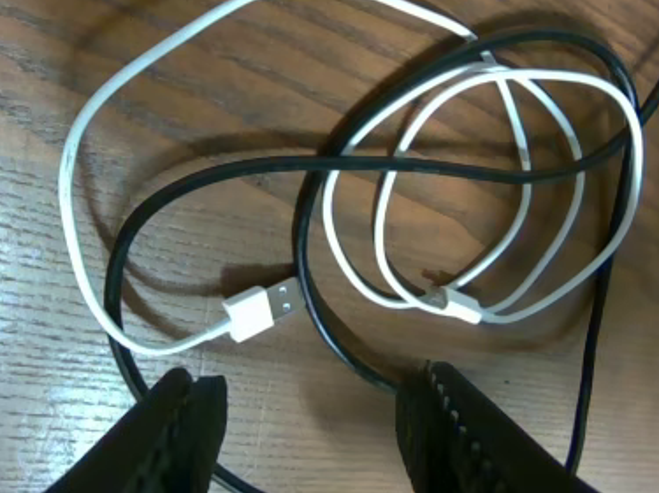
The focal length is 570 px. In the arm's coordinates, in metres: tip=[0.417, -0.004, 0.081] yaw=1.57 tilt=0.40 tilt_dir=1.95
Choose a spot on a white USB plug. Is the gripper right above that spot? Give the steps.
White USB plug: at (262, 307)
Where the gripper would land: (194, 217)
Offset right in the picture ≈ 0.018 m
Offset up in the picture ≈ -0.029 m
Picture right, in the arm's axes = (cos(yaw), sin(yaw)) = (cos(1.57), sin(1.57)) = (0.001, 1.000)
Picture up, in the arm's axes = (-sin(yaw), cos(yaw)) = (-1.000, 0.001)
Move = offset right × picture right + offset up × picture up = 0.018 × (0.001, 1.000) + (-0.029) × (-1.000, 0.001) = (0.029, 0.018) m
New position = tip + move = (0.417, -0.004) + (0.029, 0.018) = (0.446, 0.014) m
Length of the move = √(0.029² + 0.018²) = 0.034 m
Lined up (within 0.02 m)? 0.034 ≥ 0.02, so no
